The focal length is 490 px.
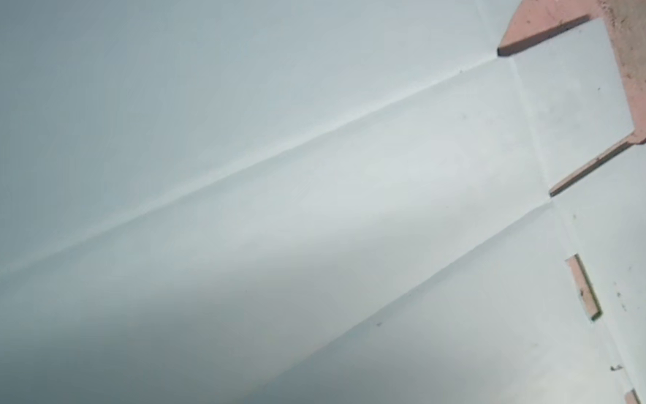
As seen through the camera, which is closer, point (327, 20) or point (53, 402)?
point (53, 402)

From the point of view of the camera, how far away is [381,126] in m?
0.127

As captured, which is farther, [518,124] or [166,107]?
[518,124]

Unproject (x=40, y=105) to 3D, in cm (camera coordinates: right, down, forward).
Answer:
(-5.1, -1.5, 11.1)

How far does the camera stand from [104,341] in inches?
4.12

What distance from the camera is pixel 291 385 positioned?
0.362ft

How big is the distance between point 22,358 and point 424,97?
10.1 centimetres

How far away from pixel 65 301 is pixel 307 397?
0.163ft

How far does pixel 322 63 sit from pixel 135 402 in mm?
80

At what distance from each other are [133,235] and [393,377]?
2.48 inches

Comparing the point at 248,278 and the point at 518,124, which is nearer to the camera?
the point at 248,278

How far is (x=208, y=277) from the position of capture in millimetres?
111

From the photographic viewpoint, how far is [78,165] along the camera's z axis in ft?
0.362

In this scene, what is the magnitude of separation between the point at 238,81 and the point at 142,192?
0.030 m

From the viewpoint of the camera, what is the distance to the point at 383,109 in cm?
12.9

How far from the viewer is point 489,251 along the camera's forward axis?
12.9cm

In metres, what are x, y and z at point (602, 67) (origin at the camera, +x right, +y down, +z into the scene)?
(0.091, -0.041, 0.151)

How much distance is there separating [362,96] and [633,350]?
110 millimetres

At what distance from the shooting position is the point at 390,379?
115 millimetres

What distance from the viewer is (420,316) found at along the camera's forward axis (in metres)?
0.120

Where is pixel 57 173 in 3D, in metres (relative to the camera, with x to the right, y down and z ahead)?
(-0.048, -0.004, 0.109)
